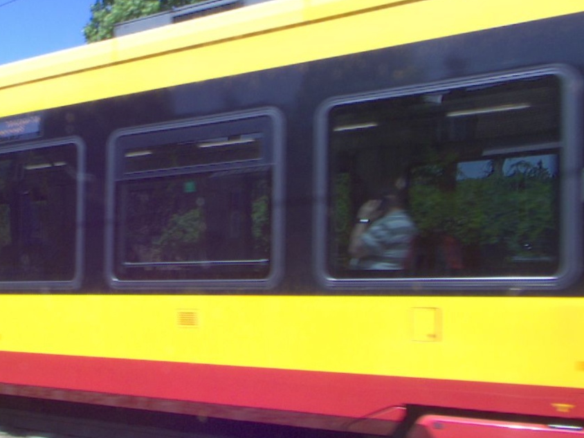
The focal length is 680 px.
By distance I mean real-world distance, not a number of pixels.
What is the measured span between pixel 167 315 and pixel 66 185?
391 cm

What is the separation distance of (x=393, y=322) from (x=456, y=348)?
0.41 m

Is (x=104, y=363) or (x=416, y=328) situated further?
(x=104, y=363)

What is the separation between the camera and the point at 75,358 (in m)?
5.54

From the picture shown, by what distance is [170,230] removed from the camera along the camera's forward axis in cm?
538

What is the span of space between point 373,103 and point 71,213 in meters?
4.79

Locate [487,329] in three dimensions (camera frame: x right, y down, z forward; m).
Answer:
(1.17, 0.67, 4.50)

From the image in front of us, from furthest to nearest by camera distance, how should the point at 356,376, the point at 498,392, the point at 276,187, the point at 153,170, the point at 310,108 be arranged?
the point at 276,187, the point at 153,170, the point at 310,108, the point at 356,376, the point at 498,392

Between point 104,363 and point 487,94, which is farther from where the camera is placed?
point 104,363

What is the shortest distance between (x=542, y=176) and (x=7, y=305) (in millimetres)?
4355

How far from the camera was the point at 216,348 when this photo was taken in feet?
16.7

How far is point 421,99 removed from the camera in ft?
16.0

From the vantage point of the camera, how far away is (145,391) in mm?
5298

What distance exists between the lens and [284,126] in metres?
5.08

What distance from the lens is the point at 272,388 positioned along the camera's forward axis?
4921mm

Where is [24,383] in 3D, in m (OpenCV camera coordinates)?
(-2.39, 1.41, 5.72)

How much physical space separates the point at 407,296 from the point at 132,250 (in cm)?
219

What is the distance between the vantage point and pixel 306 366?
4850mm

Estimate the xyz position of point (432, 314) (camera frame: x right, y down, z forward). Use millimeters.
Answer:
(868, 593, 4596)

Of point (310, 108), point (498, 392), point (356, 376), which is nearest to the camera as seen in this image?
point (498, 392)

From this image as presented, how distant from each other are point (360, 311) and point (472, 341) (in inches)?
27.7

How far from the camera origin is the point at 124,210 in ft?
17.8

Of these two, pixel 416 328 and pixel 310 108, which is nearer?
pixel 416 328
